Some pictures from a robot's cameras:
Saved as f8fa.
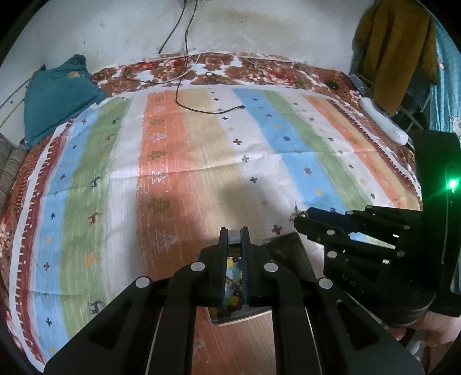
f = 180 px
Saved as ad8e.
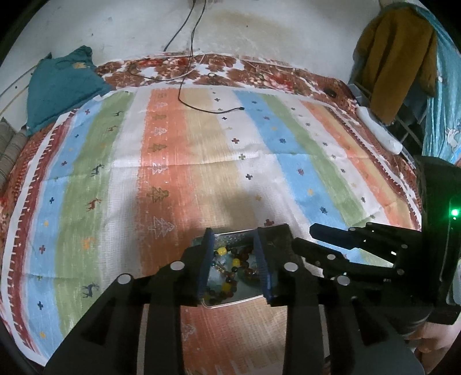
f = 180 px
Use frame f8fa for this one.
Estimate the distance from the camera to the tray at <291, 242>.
233 mm

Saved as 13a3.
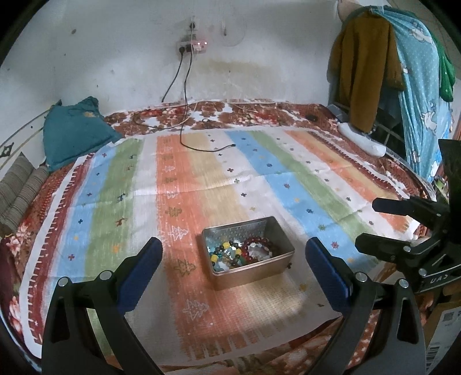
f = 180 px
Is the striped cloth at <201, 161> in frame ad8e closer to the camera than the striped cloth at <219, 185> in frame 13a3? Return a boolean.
true

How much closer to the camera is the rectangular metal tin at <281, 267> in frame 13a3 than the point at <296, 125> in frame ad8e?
288 mm

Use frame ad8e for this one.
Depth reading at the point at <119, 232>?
244 mm

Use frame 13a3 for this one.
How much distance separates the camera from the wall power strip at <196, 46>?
758 mm

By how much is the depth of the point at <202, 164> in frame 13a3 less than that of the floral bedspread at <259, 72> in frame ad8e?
209 mm

